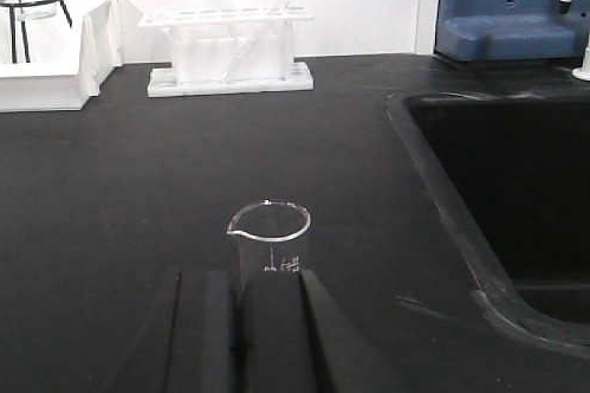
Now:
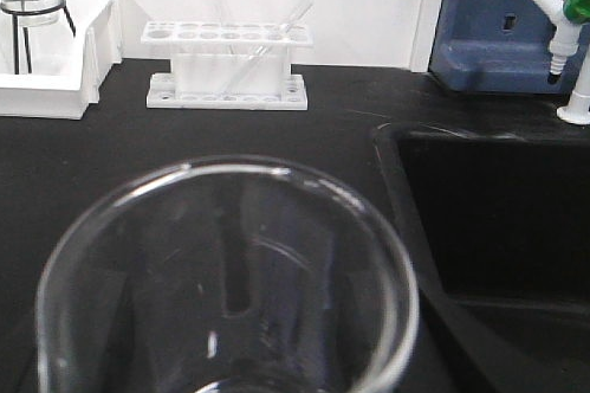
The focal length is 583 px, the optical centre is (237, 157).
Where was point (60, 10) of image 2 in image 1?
[57, 2]
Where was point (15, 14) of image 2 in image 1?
[12, 7]
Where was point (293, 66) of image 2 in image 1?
[296, 58]
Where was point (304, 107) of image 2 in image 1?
[309, 86]
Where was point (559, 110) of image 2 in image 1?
[575, 71]
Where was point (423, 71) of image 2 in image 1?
[429, 53]
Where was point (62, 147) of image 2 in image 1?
[61, 132]
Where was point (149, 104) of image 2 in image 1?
[150, 94]
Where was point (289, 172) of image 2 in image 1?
moved
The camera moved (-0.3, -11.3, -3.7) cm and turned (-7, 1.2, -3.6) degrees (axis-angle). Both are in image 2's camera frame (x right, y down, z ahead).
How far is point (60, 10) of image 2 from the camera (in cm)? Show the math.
Same point in image 1: (57, 2)
Lens distortion: small
Corrected for the turn = (57, 2) rotated by (7, -1.2, 3.6) degrees = (48, -91)
Parallax in y = -91 − 10 = -101 px
Pixels from centre = -91 − 157 = -248 px
Depth = (focal length × move down − pixels from centre × move ahead) / parallax = (583 × (-11.3) − (-248) × (-3.7)) / (-101) = (-6587.9 − 917.6) / (-101) = -7505.5 / (-101) = 74.3 cm
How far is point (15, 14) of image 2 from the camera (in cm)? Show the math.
Same point in image 1: (12, 7)
Lens distortion: small
Corrected for the turn = (12, 7) rotated by (7, -1.2, 3.6) degrees = (1, -89)
Parallax in y = -89 − 14 = -103 px
Pixels from centre = -89 − 157 = -246 px
Depth = (focal length × move down − pixels from centre × move ahead) / parallax = (583 × (-11.3) − (-246) × (-3.7)) / (-103) = (-6587.9 − 910.2) / (-103) = -7498.1 / (-103) = 72.8 cm
